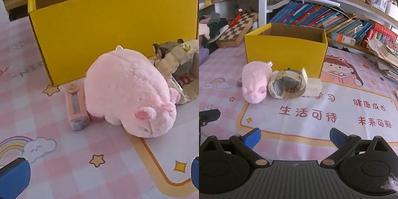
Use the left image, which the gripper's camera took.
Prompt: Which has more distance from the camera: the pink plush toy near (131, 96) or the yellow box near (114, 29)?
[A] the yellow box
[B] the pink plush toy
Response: A

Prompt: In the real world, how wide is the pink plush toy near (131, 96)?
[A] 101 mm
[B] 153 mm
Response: A

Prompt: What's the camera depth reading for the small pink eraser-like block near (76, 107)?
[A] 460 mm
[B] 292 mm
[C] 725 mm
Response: B

